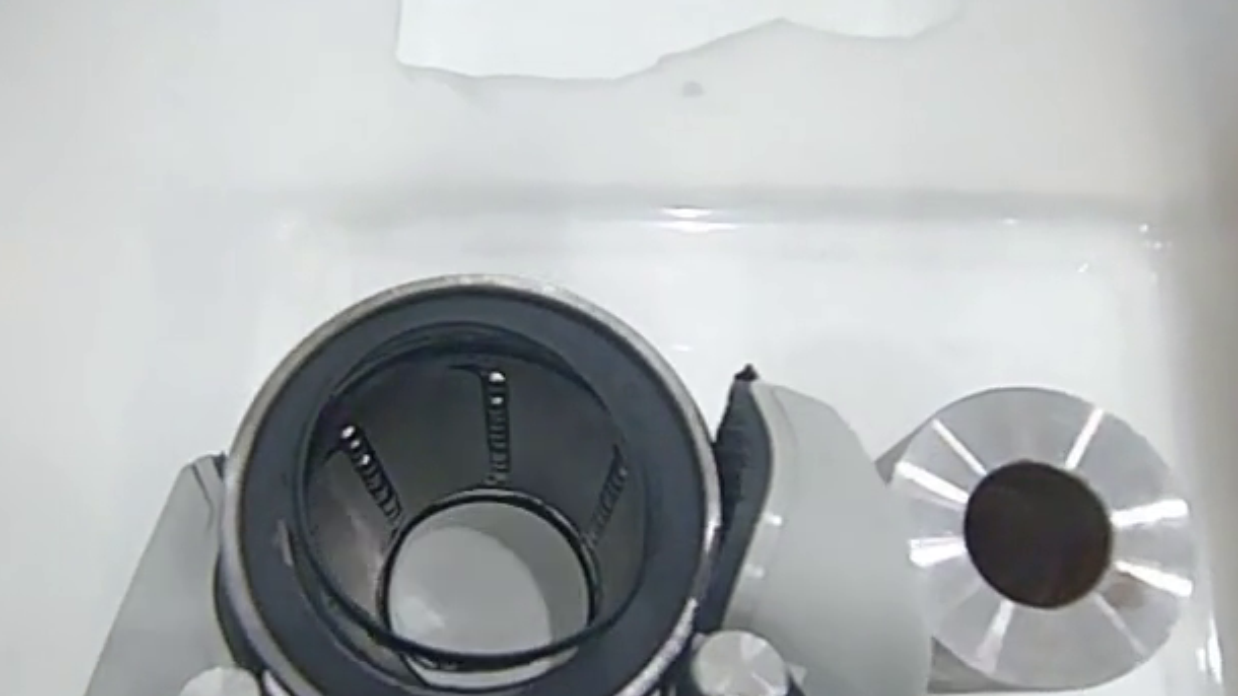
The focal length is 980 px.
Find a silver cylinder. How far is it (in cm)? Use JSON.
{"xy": [1046, 524], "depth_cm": 11.9}
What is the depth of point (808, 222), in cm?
18.3
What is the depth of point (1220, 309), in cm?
16.5
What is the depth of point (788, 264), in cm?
18.2
